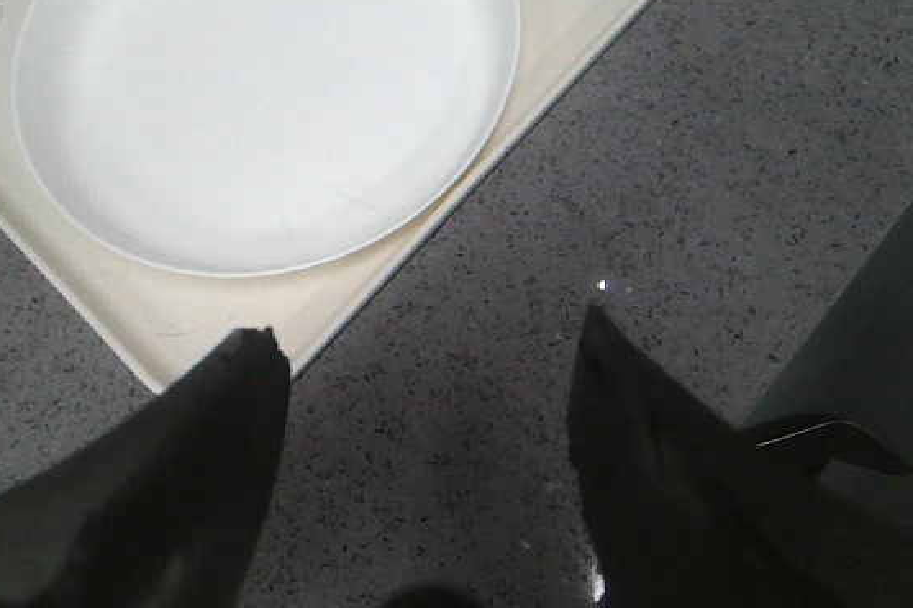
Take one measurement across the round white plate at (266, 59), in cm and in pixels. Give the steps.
True span ≈ 18.1 cm
Edges: (15, 61), (515, 61)
Span in the image = 515 − 15 = 500 px
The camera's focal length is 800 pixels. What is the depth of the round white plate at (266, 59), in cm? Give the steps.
Depth = focal length × true span / span in the image = 800 × 18.1 / 500 = 29.0 cm
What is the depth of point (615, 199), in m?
0.275
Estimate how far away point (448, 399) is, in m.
0.254
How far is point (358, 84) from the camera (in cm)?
29.9
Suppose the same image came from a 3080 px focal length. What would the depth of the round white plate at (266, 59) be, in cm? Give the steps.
Depth = focal length × true span / span in the image = 3080 × 18.1 / 500 = 111.5 cm
